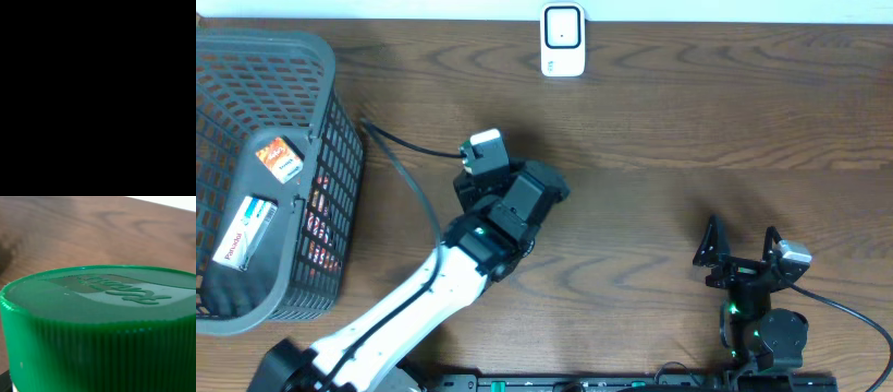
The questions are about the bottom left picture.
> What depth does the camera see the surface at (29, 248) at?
Estimated at 36.8 centimetres.
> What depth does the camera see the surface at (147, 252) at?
Estimated at 33.9 centimetres.
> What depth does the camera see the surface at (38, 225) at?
Estimated at 40.2 centimetres.
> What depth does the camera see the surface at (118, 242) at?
Estimated at 35.9 centimetres.
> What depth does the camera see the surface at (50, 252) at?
Estimated at 35.8 centimetres.
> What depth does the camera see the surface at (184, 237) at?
Estimated at 35.3 centimetres.
